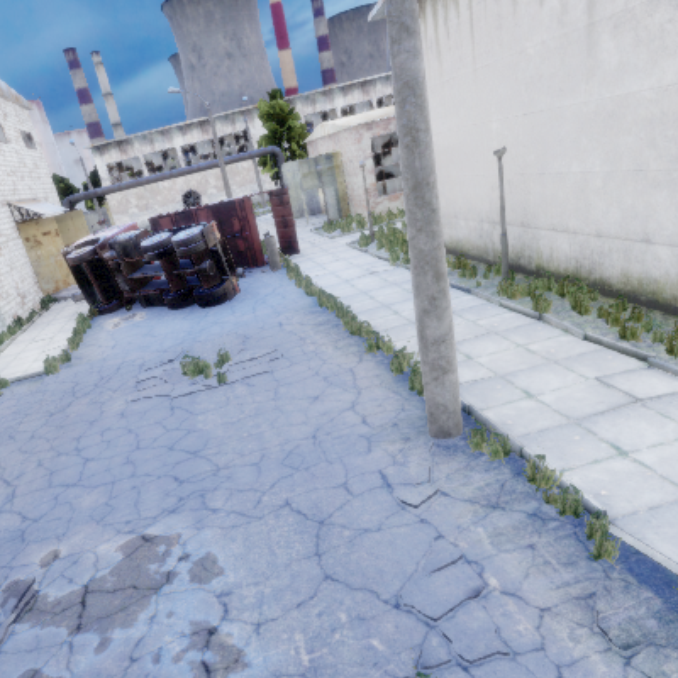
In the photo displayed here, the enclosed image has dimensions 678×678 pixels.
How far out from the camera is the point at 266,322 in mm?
16217

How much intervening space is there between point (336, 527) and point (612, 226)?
927cm

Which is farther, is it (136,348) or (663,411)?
(136,348)

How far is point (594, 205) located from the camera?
1285 centimetres

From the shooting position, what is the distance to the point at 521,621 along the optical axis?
5.01m

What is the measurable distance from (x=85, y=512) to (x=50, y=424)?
465cm

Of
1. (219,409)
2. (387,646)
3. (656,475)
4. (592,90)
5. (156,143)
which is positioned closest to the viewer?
(387,646)

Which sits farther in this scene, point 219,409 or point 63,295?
point 63,295

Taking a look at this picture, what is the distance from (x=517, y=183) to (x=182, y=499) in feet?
39.5

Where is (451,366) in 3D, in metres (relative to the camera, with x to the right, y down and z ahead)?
(1.54, 0.44, 7.99)

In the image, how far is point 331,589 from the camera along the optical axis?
5.65m

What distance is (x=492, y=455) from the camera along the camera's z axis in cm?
755

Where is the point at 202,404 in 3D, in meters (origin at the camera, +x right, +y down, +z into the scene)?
(-2.92, 1.40, 11.12)

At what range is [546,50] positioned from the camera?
13.3m

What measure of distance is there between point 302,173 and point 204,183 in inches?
1198

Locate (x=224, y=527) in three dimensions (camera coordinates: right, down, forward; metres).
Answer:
(-1.55, 2.55, 6.93)

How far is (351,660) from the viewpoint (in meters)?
4.78

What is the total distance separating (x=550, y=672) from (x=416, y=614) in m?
1.21

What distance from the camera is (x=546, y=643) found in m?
4.76

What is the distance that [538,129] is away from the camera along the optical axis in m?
14.1

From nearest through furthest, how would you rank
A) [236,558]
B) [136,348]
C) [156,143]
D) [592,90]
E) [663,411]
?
1. [236,558]
2. [663,411]
3. [592,90]
4. [136,348]
5. [156,143]

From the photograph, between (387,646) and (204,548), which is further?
(204,548)

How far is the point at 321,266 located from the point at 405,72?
52.2ft
